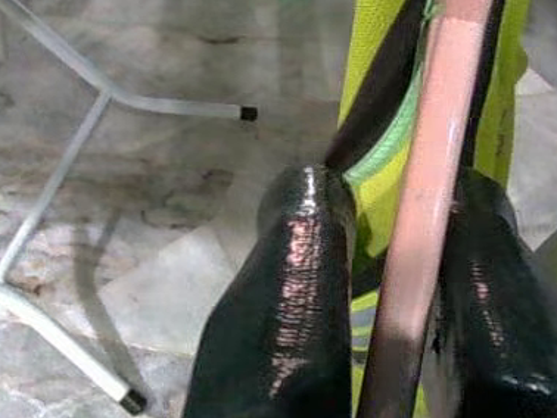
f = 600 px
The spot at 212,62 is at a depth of 1.162m.
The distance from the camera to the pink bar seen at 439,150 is 0.069m.
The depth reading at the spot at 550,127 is 0.994m.
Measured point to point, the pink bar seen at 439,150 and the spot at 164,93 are 1.112m apart.
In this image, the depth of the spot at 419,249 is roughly 0.070m.
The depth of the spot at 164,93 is 1.135m.
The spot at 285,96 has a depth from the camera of 1.101m.
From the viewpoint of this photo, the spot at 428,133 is 0.070m away.
